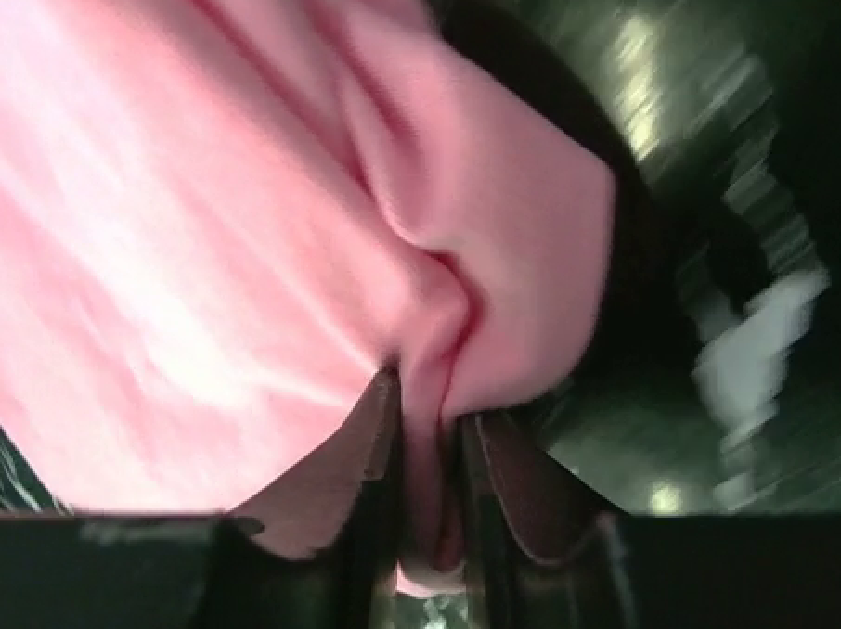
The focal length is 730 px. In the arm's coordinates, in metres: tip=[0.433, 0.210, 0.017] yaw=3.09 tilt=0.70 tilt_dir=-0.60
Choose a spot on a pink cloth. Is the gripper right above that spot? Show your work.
Pink cloth: pixel (173, 158)
Where the gripper would land: (447, 374)
Error right in the image ≈ -0.057 m
Error up in the image ≈ 0.041 m
Image right, in the arm's axes = (cos(yaw), sin(yaw)) = (cos(3.09), sin(3.09)) = (-0.999, 0.052)
Image up, in the arm's axes = (-sin(yaw), cos(yaw)) = (-0.052, -0.999)
Move = error right * image right + error up * image up = -0.057 * (-0.999, 0.052) + 0.041 * (-0.052, -0.999) = (0.055, -0.044) m
New position = tip + move = (0.433, 0.210) + (0.055, -0.044) = (0.488, 0.166) m
Length of the move = sqrt(0.055^2 + (-0.044)^2) = 0.070 m
Lined up (within 0.02 m)? 0.070 >= 0.02, so no
